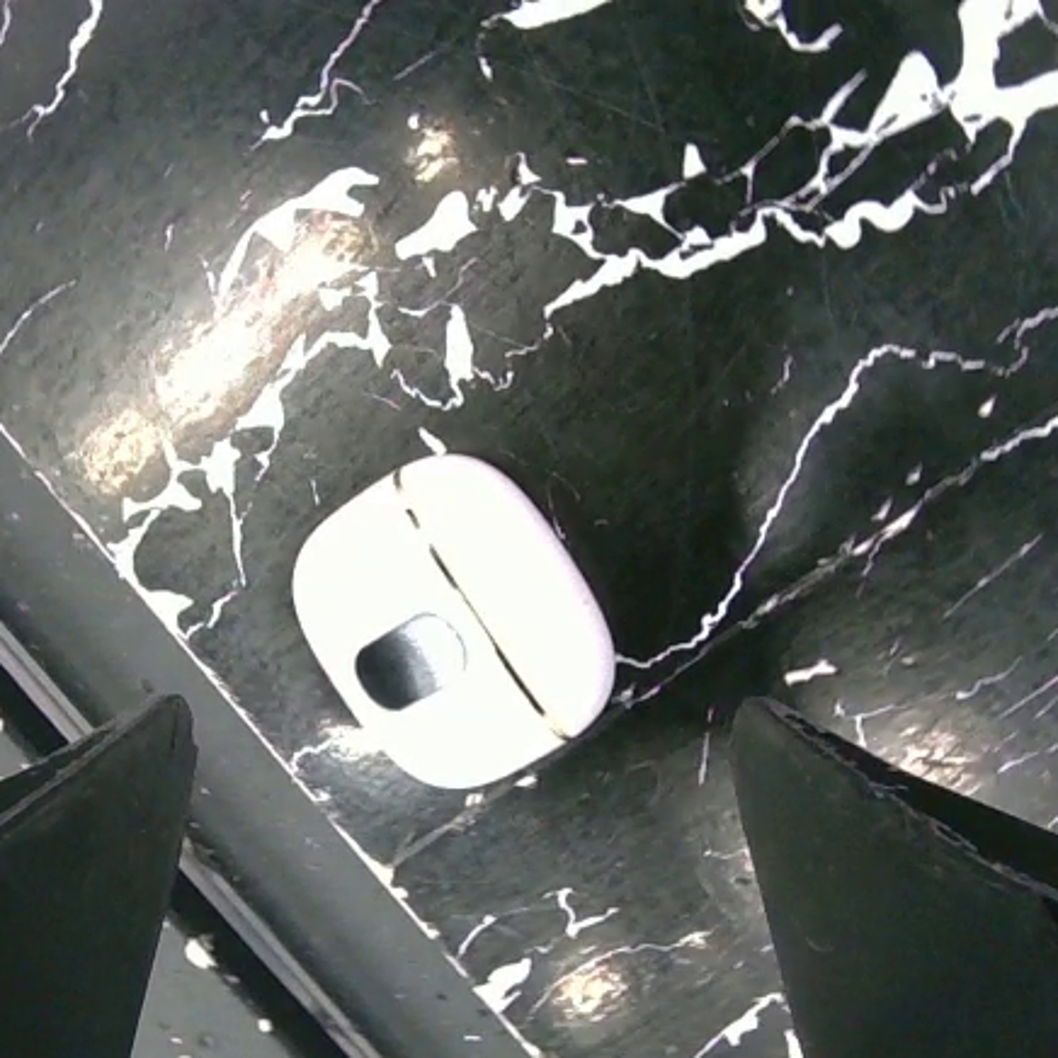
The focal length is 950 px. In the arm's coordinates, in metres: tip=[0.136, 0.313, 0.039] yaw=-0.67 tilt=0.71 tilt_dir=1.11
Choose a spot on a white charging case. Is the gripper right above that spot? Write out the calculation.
White charging case: at (452, 624)
Where the gripper would land: (464, 700)
Offset right in the image ≈ -0.001 m
Offset up in the image ≈ 0.013 m
Image right, in the arm's axes = (cos(yaw), sin(yaw)) = (cos(-0.67), sin(-0.67)) = (0.784, -0.621)
Image up, in the arm's axes = (-sin(yaw), cos(yaw)) = (0.621, 0.784)
Move = offset right × image right + offset up × image up = -0.001 × (0.784, -0.621) + 0.013 × (0.621, 0.784) = (0.007, 0.011) m
Target = tip + move = (0.136, 0.313) + (0.007, 0.011) = (0.143, 0.324) m
Length of the move = √(0.007² + 0.011²) = 0.013 m
Lined up (within 0.02 m)? 0.013 < 0.02, so yes
